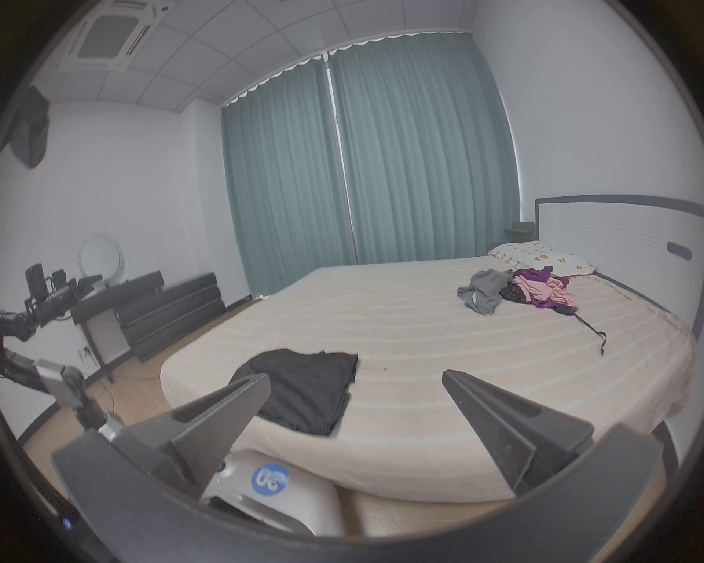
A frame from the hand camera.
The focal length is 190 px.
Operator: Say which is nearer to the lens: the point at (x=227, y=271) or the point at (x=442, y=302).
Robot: The point at (x=442, y=302), by the look of it.
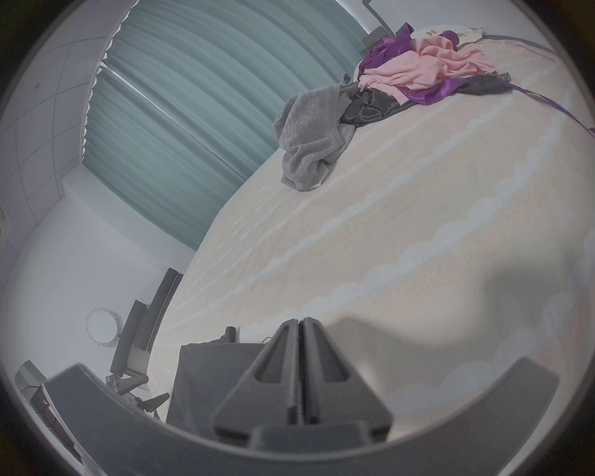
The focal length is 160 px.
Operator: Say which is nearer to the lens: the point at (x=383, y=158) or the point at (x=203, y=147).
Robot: The point at (x=383, y=158), by the look of it.
